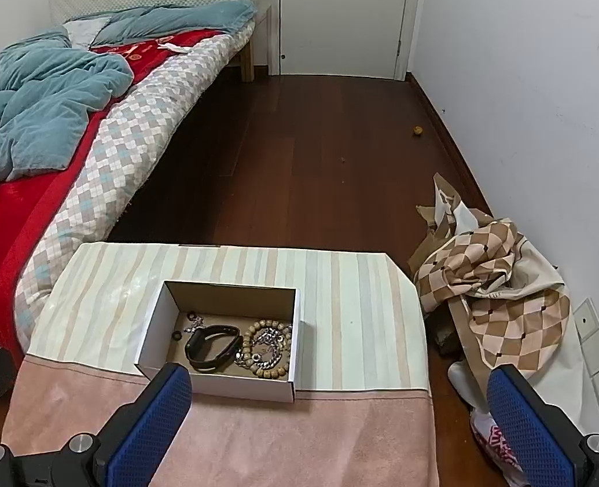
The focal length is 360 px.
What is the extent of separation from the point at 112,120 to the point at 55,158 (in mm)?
221

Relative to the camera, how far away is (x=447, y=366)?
33.30 inches

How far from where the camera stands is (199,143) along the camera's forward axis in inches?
64.40

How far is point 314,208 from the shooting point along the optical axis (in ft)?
4.256

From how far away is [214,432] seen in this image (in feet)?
1.197

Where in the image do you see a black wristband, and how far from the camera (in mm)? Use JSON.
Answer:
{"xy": [211, 347], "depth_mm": 441}

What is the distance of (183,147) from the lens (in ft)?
5.294

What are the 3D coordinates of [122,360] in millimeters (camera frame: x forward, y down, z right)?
(425, 153, -244)

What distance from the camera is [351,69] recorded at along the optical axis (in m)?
2.219

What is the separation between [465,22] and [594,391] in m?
1.504

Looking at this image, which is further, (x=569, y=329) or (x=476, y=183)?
(x=476, y=183)

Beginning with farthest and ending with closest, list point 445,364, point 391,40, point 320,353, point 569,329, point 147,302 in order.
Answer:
point 391,40 > point 445,364 > point 569,329 > point 147,302 > point 320,353

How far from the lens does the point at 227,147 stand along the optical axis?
5.251ft

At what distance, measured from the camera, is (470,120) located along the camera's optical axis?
1.317 m

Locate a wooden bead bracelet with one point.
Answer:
(267,346)

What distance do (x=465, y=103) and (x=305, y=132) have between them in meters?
0.766

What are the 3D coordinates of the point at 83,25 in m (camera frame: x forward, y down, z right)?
(1.642, -1.389, -1.411)

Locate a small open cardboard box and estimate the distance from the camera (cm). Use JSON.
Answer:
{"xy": [220, 385], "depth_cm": 36.6}

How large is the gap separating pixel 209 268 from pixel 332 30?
2.072 m
